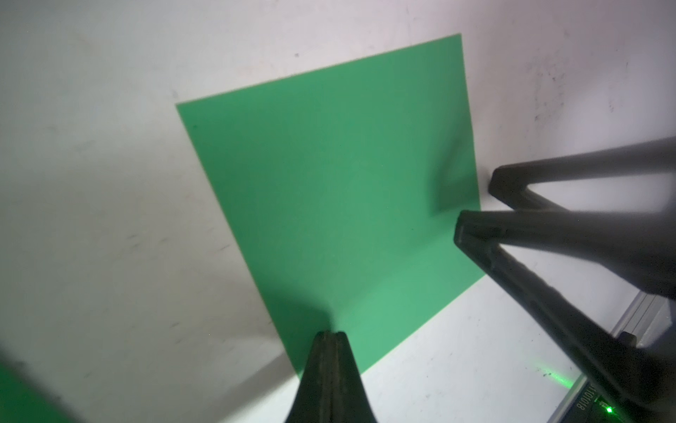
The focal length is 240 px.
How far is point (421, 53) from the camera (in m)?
0.09
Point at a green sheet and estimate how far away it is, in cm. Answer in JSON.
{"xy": [336, 153], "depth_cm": 8.4}
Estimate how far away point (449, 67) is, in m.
0.10
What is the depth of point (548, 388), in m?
0.21
